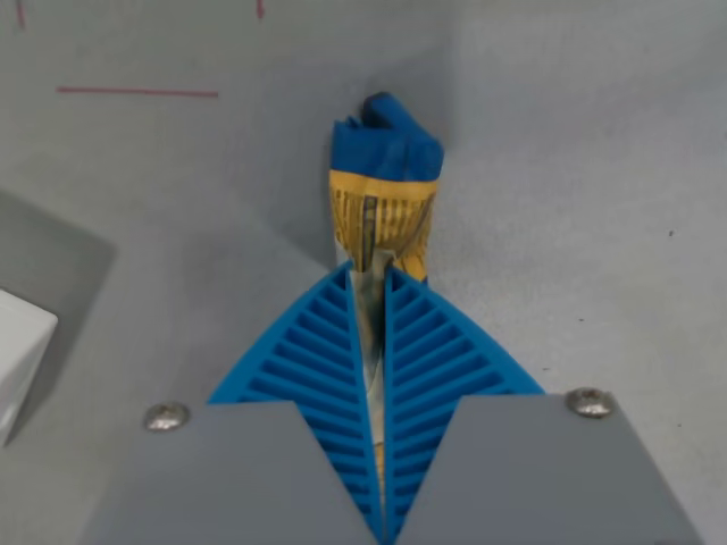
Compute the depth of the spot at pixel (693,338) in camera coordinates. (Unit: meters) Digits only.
0.229
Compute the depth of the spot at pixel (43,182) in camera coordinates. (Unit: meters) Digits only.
0.206
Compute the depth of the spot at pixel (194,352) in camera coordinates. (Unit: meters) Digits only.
0.231
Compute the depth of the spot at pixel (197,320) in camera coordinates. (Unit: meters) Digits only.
0.226
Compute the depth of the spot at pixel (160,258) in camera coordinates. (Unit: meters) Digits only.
0.217
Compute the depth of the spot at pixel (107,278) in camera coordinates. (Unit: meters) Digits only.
0.220
